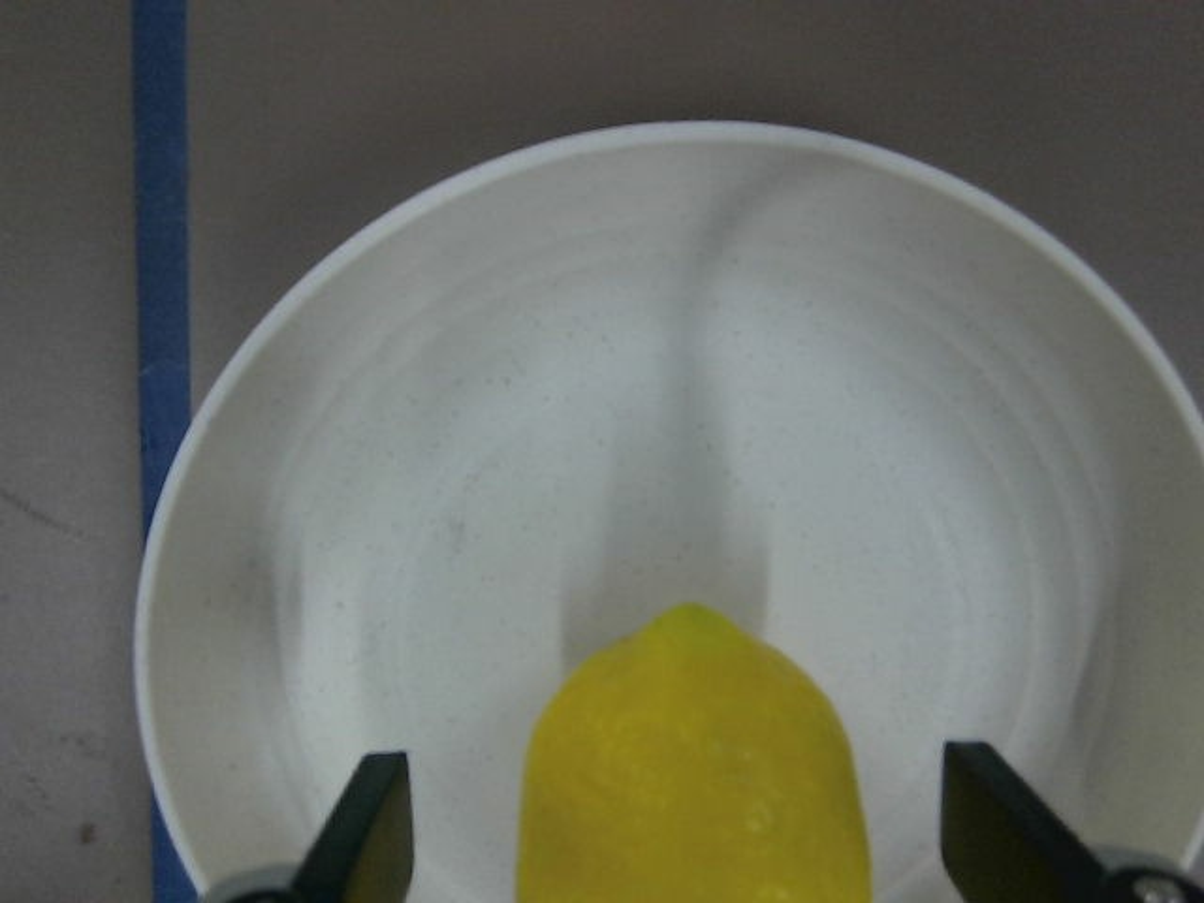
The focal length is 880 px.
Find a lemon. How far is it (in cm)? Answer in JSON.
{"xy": [691, 776], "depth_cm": 12.6}
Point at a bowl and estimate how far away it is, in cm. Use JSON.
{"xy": [759, 371], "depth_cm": 16.6}
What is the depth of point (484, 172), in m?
0.137
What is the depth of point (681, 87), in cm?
16.0
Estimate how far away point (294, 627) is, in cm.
17.4
